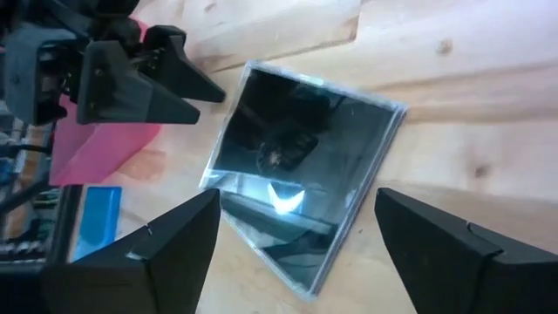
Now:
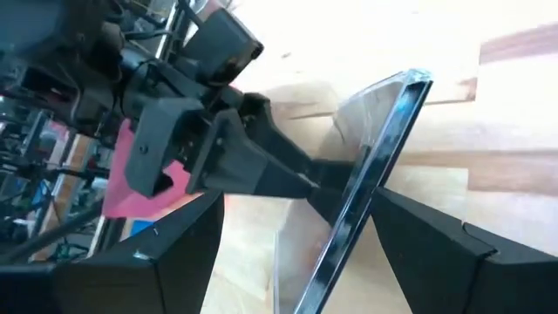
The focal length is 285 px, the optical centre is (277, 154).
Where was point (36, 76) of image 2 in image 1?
moved
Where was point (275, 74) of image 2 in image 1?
[201, 27]
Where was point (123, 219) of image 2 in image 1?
[78, 187]
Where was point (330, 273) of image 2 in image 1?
moved
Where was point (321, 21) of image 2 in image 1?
out of view
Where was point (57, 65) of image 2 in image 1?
moved
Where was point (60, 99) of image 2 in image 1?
moved
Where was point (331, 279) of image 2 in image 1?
moved
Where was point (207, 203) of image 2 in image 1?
on the gripper
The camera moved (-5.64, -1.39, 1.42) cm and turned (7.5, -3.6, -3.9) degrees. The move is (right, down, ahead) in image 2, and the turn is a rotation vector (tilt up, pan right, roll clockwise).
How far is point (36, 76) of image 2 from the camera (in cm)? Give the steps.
In image 1: it moved, so can't triangulate
Depth by eye ≈ 14.3 cm
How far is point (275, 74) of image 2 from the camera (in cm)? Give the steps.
In image 1: (201, 27)
Lens distortion: small
Without the rotation = (201, 27) rotated by (-7.5, 3.6, 3.9) degrees = (230, 67)
Disparity in x = 230 − 275 = -45 px
Pixels from centre = 230 − 277 = -47 px
Depth = (focal length × move right − pixels from centre × move ahead) / disparity = (285 × (-5.64) − (-47) × 1.42) / (-45) = (-1607.4 − (-66.74)) / (-45) = -1540.66 / (-45) = 34.2 cm
